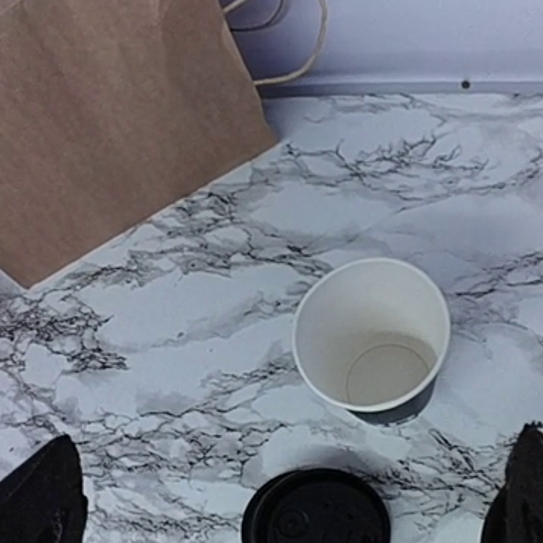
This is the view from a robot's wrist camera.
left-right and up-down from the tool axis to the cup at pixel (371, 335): Right by 0.058 metres, down by 0.152 metres
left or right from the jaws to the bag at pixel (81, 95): Left
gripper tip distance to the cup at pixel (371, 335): 0.276 metres
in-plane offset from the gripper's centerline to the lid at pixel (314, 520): Right by 0.014 metres, down by 0.211 metres
